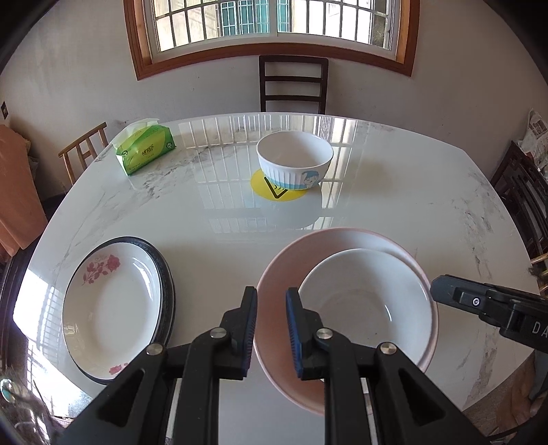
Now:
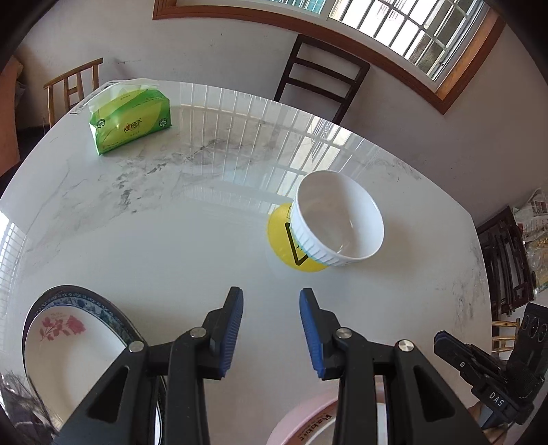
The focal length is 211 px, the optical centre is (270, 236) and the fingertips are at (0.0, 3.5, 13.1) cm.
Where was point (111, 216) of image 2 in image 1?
[141, 204]
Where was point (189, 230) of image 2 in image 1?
[196, 196]
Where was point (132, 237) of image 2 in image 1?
[157, 210]
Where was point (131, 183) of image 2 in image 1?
[153, 183]
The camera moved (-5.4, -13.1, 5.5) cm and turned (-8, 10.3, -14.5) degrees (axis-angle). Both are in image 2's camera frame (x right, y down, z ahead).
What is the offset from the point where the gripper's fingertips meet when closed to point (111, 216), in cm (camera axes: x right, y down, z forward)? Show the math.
Match in image 1: (141, 204)
Lens distortion: too large to triangulate
Depth: about 19.8 cm
Right of the camera: about -19.0 cm
Down from the camera: about -2.5 cm
Offset = (right, down, depth) - fingertips = (-19.0, -2.5, 19.8) - (0.0, 3.5, 13.1) = (-19.0, -6.0, 6.7) cm
Between the fingers? no
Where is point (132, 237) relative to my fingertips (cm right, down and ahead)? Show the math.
Match in image 1: (157, 210)
Lens distortion: too large to triangulate
Depth: about 19.6 cm
Right of the camera: about -15.2 cm
Down from the camera: about 0.1 cm
Offset = (right, down, depth) - fingertips = (-15.2, 0.1, 19.6) - (0.0, 3.5, 13.1) = (-15.2, -3.4, 6.5) cm
Between the fingers? no
